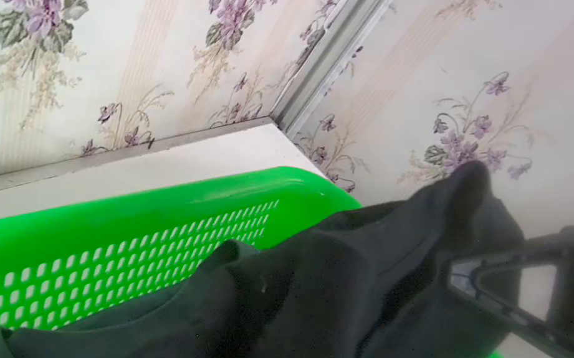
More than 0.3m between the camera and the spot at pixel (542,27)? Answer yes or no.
yes
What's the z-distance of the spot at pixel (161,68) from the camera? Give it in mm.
around 392mm
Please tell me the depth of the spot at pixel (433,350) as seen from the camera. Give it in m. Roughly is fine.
around 0.23m
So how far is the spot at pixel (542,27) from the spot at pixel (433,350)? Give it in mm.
around 444mm
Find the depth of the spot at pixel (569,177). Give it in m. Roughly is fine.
around 0.58m
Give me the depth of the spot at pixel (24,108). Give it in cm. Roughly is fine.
around 28cm
